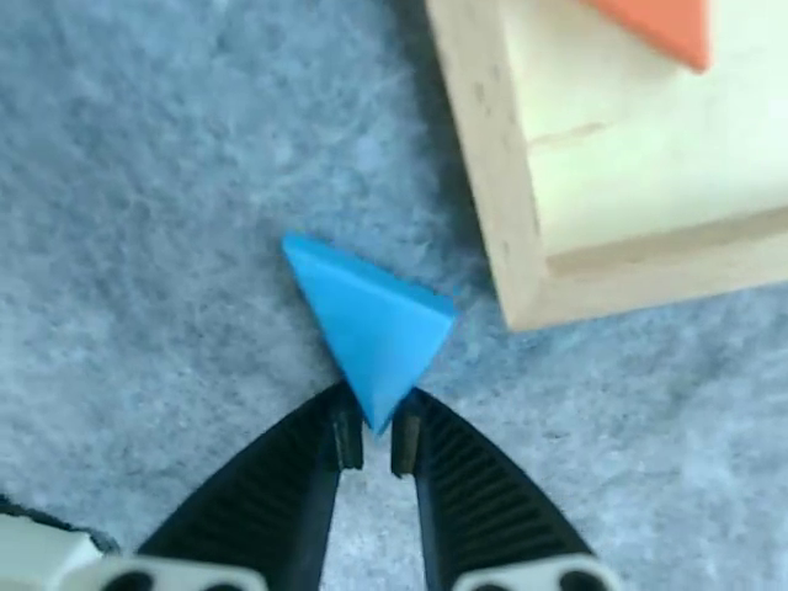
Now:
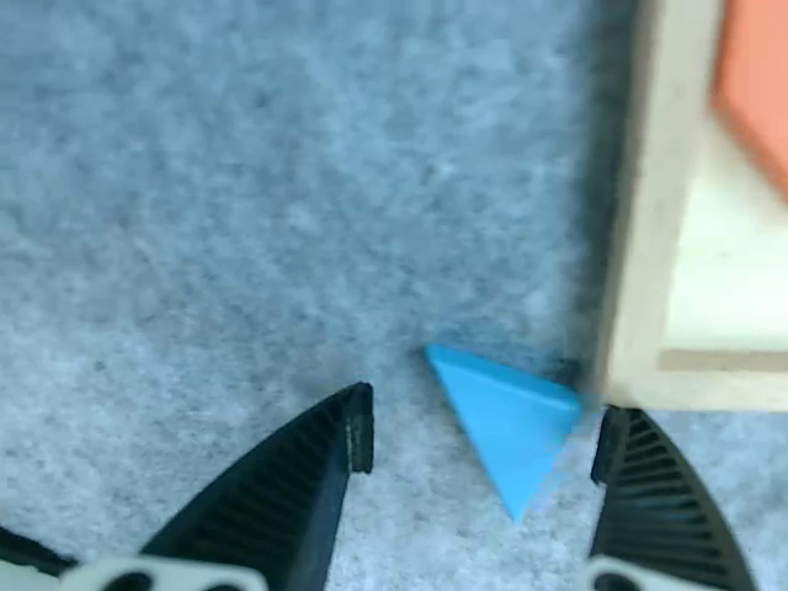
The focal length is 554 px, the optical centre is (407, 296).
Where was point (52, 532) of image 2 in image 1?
out of view
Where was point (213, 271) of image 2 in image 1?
[22, 167]
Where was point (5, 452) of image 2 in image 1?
out of view
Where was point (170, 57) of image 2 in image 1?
out of view
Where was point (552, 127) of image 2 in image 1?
out of view
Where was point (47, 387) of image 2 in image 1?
out of view
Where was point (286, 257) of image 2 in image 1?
[84, 140]
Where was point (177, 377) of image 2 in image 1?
[27, 290]
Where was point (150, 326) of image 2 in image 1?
out of view
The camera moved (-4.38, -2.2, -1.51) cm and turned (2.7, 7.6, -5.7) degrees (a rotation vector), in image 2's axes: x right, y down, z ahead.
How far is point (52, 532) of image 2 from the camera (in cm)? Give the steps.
Same point in image 1: out of view, so can't triangulate
Depth ≈ 13.9 cm
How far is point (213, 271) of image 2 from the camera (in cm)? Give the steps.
Same point in image 1: (22, 167)
Lens distortion: small
Without the rotation = (22, 167) rotated by (-2.7, -7.6, 5.7) degrees = (-77, 137)
Shift in x = -77 - 213 = -290 px
Pixels from centre = -77 - 407 = -484 px
Depth = (focal length * move right - pixels from centre * move ahead) / shift = (554 * (-4.38) - (-484) * (-1.51)) / (-290) = (-2426.52 - 730.84) / (-290) = -3157.36 / (-290) = 10.9 cm
